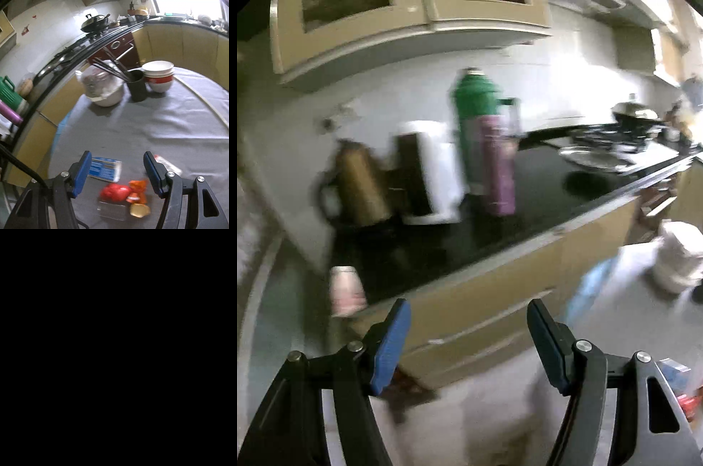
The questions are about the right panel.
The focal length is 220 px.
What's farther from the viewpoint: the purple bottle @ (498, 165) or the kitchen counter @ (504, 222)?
the kitchen counter
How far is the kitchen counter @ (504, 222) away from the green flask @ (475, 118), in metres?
0.237m
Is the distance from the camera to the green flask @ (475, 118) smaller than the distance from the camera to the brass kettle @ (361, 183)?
yes
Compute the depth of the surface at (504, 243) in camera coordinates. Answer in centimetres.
45.4cm
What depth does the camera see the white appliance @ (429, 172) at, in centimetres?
40.8cm
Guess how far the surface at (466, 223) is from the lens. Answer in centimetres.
51.9cm
